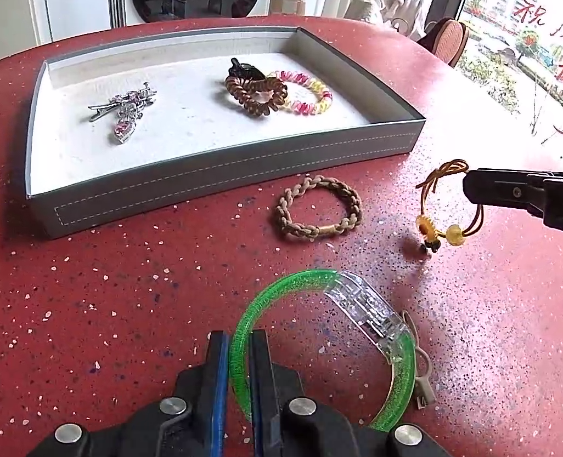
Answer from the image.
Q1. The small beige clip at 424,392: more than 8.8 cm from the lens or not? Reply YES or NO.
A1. YES

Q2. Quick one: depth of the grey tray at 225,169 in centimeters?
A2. Roughly 19.4 cm from the viewpoint.

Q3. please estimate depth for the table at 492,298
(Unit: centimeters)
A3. 19.9 cm, roughly.

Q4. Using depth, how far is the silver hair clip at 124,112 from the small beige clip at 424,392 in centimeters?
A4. Around 27.6 cm, point to point.

